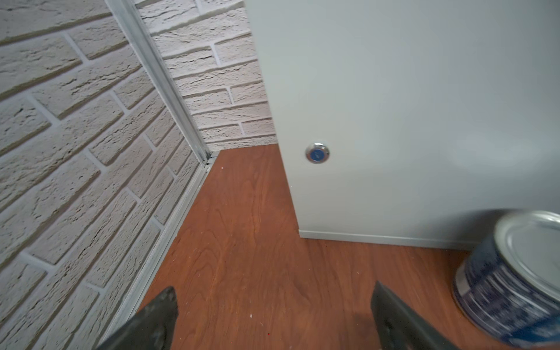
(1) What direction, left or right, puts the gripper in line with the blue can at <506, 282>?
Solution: right
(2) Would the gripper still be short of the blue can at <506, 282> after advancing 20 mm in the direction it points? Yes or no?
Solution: Yes
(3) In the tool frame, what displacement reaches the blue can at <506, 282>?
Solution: Right 204 mm, down 62 mm and forward 53 mm
